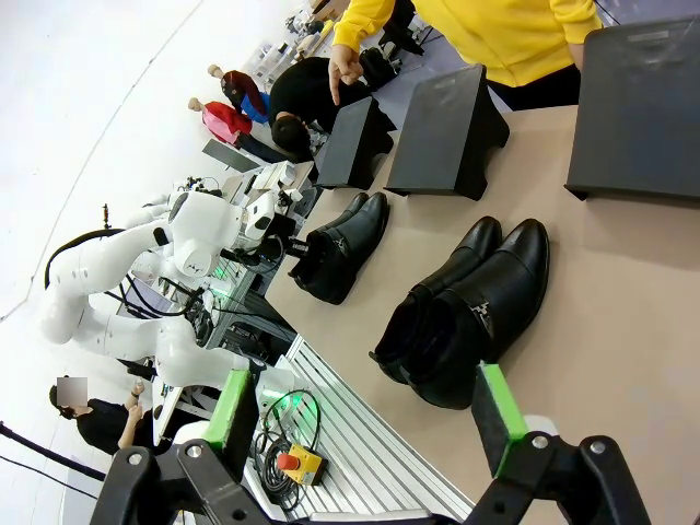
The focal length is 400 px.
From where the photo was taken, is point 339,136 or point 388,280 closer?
point 388,280

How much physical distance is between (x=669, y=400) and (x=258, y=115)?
4.332 metres

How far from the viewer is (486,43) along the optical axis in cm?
70.7

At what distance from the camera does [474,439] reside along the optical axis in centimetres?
43.9

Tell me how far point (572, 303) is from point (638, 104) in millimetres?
250

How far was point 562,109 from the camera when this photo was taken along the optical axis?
0.560 m

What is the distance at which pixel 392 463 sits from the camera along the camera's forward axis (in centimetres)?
69.4

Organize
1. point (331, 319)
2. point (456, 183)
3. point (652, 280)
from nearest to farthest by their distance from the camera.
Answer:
1. point (652, 280)
2. point (456, 183)
3. point (331, 319)

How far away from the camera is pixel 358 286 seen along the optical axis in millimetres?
822

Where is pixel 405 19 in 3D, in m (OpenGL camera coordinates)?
(0.459, 2.120, -2.896)

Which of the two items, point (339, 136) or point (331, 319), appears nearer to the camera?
point (331, 319)

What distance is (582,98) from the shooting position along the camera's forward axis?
41.8 cm

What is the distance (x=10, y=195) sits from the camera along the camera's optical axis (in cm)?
337.5

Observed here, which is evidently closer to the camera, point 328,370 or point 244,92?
point 328,370

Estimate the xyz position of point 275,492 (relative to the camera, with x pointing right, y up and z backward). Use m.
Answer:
(-0.195, -0.573, -0.898)

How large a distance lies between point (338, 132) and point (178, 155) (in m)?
3.870

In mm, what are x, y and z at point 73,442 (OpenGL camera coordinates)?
(-2486, -1554, -2710)

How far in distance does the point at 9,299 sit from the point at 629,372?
5.791m

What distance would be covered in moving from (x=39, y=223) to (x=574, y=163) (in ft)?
17.064

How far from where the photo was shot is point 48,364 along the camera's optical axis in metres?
3.431

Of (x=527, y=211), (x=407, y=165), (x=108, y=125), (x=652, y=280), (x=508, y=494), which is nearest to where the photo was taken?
(x=508, y=494)

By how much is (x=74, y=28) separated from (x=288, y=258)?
14.236 feet

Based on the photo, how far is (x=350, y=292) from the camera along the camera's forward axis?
2.744 feet
